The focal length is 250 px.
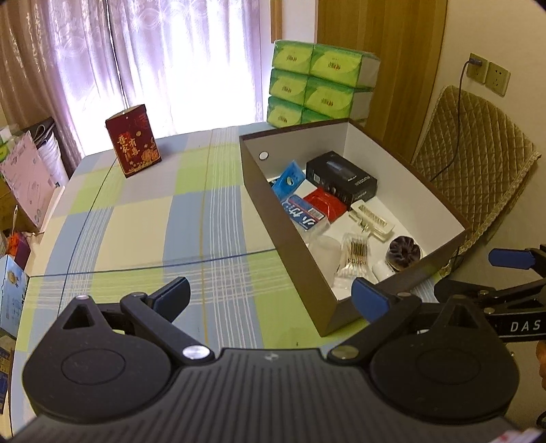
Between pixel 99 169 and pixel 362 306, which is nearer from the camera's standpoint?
pixel 362 306

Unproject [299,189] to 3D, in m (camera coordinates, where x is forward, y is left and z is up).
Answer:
(0.511, -0.054, 0.060)

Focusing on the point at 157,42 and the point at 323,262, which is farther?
the point at 157,42

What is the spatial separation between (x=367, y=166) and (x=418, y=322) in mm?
465

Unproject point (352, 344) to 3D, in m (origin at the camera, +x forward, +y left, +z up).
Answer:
(0.064, -0.023, -0.035)

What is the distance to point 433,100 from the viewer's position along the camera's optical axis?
75.8 centimetres

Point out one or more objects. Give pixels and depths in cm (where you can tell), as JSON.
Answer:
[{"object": "black carton", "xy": [341, 179], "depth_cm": 46.4}, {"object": "quilted chair", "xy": [474, 160], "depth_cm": 58.9}, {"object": "dark scrunchie", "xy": [404, 252], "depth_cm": 36.1}, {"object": "red gift box", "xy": [133, 141], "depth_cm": 50.5}, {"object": "red packet", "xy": [326, 203], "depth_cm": 45.4}, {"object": "brown box", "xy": [293, 252]}]

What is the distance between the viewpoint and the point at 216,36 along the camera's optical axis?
1103 mm

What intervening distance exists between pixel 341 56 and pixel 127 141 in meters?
0.510

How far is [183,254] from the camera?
41.1 cm

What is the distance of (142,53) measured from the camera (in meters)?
1.055

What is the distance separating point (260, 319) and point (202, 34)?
1411 mm

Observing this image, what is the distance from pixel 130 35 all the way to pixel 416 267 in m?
1.575

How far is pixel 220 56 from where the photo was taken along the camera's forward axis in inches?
46.78

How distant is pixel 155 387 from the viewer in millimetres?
44

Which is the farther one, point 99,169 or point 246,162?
point 99,169

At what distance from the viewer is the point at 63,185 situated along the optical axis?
1.133 meters

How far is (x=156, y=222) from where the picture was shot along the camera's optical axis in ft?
1.510
